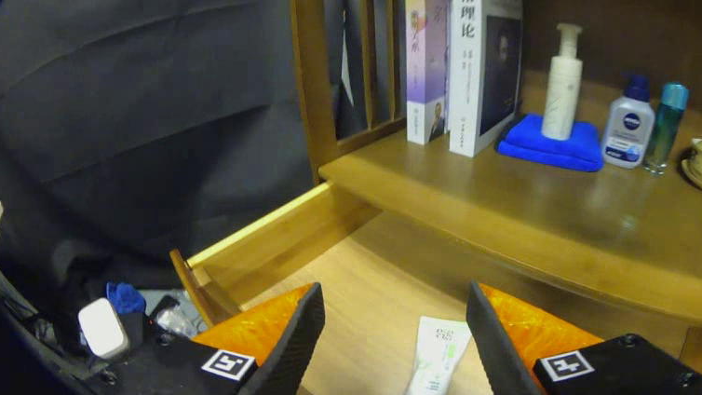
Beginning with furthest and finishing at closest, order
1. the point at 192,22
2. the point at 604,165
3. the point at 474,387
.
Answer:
the point at 192,22, the point at 604,165, the point at 474,387

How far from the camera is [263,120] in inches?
32.67

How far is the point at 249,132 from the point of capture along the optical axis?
833 mm

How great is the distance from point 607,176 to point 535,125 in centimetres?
14.0

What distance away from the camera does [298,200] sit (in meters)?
0.347

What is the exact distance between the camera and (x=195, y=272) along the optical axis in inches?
10.59

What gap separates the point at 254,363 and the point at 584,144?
0.409 meters

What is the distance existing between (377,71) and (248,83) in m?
0.535

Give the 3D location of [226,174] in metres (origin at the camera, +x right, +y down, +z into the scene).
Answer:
(-0.376, -0.069, 0.865)

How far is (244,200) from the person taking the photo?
36.14 inches

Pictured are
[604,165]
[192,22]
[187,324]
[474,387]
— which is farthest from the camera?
[187,324]

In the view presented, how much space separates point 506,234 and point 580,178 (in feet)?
0.496

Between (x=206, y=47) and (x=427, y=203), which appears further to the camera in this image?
(x=206, y=47)

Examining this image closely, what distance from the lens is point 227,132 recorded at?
808mm

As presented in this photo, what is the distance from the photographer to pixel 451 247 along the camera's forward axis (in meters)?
0.370

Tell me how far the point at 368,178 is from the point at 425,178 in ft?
0.207

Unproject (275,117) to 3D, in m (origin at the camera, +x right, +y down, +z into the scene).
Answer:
(-0.225, -0.255, 0.835)

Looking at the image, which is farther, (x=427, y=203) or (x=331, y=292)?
(x=331, y=292)

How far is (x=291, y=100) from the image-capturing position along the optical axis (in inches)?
32.65

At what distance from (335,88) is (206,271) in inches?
27.93

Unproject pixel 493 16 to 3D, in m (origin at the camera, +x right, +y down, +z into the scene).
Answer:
(0.151, -0.230, 0.253)

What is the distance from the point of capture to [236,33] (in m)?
0.676

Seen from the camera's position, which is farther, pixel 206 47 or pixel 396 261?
pixel 206 47
